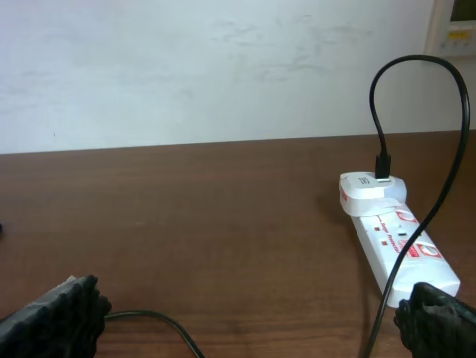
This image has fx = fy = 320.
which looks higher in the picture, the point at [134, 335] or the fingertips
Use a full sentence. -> The fingertips are higher in the picture.
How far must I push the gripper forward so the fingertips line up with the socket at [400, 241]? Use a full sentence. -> For the fingertips to be even with the socket at [400, 241], the arm must advance 7.7 inches.
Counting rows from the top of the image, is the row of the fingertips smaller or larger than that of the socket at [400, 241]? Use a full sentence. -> The row number is larger for the fingertips.
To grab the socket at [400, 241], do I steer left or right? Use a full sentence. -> The side of the gripper that the socket at [400, 241] is on is the right.
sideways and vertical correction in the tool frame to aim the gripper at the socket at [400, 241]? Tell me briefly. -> Shift 5.7 inches to the right and 4.8 inches down.
